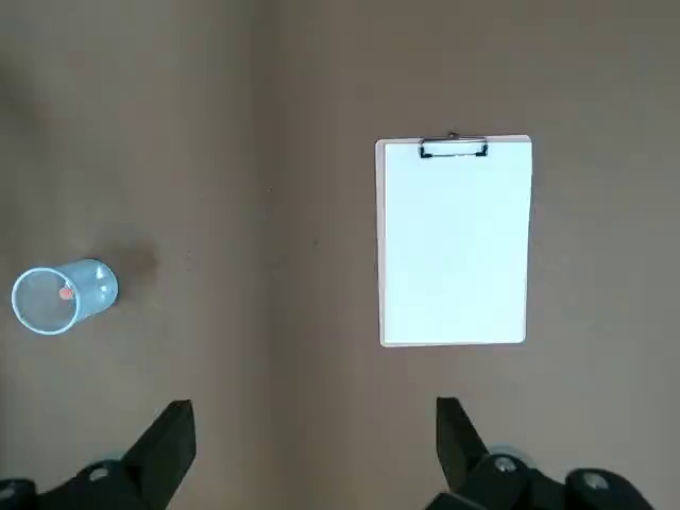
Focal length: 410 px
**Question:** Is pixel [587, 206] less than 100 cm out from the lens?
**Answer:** Yes.

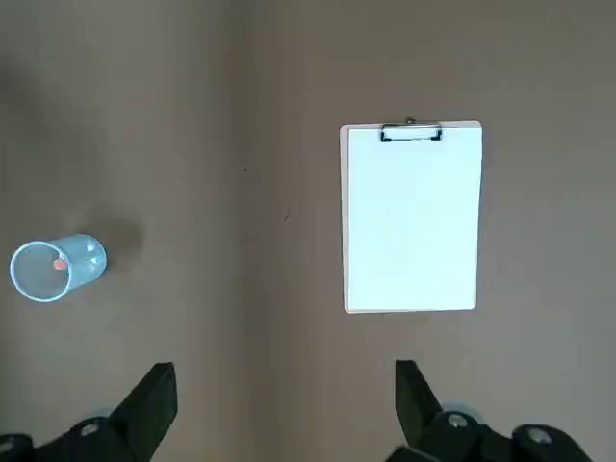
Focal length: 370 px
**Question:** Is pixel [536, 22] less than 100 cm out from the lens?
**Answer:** Yes.

